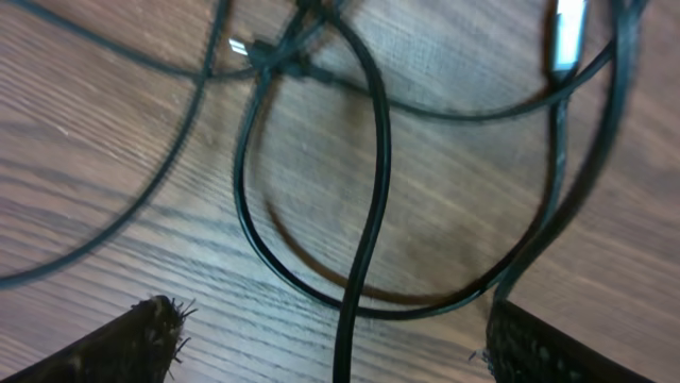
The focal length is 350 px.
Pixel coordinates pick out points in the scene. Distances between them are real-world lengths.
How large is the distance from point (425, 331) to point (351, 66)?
128 mm

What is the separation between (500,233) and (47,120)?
8.34 inches

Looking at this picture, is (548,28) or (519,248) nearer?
(548,28)

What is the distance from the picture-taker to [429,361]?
0.171m

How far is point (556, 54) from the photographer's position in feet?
0.435

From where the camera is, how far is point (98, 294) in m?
0.175

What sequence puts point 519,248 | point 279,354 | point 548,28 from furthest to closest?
point 279,354, point 519,248, point 548,28

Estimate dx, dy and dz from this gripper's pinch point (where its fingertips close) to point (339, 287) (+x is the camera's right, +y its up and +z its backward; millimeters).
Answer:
(1, -12, -71)

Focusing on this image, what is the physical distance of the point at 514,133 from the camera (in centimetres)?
14.4

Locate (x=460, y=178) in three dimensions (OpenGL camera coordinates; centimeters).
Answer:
(5.4, 0.5, -15.0)

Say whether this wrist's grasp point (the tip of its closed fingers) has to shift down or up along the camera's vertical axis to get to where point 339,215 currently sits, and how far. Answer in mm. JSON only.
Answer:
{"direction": "up", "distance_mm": 23}

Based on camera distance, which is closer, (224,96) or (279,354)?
(224,96)

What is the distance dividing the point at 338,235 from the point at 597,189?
0.374 feet

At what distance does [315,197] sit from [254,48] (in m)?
0.068

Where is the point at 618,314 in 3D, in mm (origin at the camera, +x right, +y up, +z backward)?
(131, -58, -159)

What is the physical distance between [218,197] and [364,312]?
88 mm

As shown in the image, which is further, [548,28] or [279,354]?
[279,354]

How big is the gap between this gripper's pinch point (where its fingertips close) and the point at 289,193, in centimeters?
7.3

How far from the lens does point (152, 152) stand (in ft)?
0.511

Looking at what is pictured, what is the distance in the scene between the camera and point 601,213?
0.149 m

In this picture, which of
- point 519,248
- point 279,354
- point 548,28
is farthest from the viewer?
point 279,354

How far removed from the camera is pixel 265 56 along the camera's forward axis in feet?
0.470

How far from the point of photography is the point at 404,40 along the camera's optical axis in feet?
0.454

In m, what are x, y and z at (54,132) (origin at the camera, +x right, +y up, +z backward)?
(-0.130, 0.026, -0.157)

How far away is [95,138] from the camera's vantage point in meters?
0.156

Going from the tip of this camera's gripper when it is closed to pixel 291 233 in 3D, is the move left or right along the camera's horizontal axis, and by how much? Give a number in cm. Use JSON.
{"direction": "left", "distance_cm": 2.1}

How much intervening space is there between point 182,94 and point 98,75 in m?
0.038
